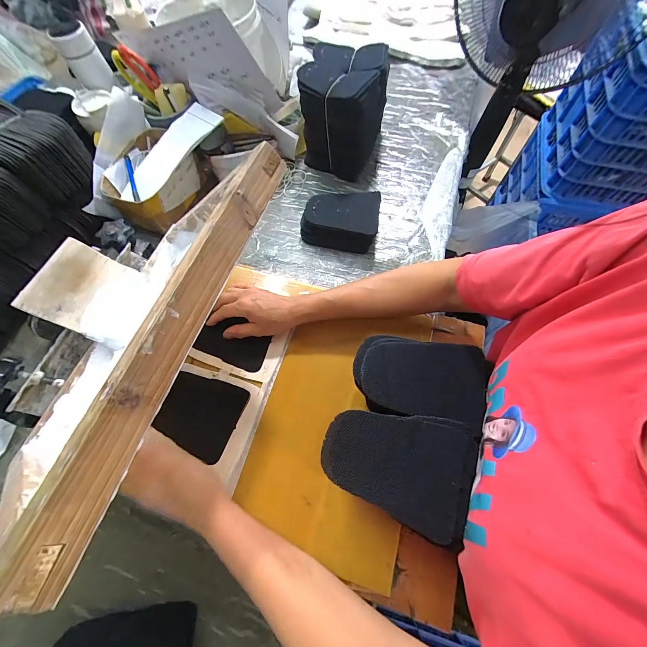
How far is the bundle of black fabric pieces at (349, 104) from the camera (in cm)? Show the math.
Endpoints: (348, 46), (346, 181)
Real size ≈ 28.4 cm
Size in pixels = √((348 − 346)² + (181 − 46)²) = 135 px
Focal length ≈ 280 px
Depth = focal length × real size ÷ size in pixels = 280 × 28.4 ÷ 135 = 58.9 cm
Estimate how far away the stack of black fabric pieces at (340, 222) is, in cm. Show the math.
Endpoints: (300, 222), (378, 222)
Real size ≈ 15.1 cm
Size in pixels = 378 − 300 = 78 px
Depth = focal length × real size ÷ size in pixels = 280 × 15.1 ÷ 78 = 54.2 cm
